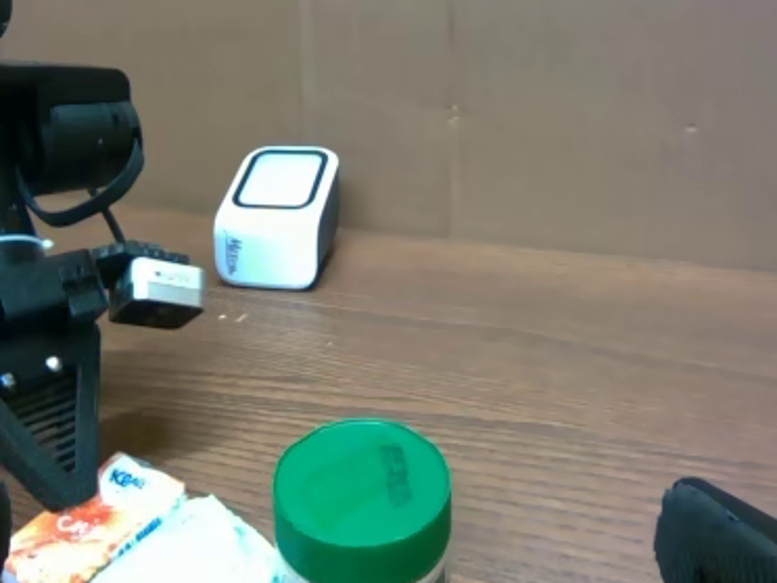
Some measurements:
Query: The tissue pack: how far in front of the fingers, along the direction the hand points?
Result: about 15.7 cm
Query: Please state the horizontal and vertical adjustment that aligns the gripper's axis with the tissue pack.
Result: 11.7 cm left, 16.7 cm down
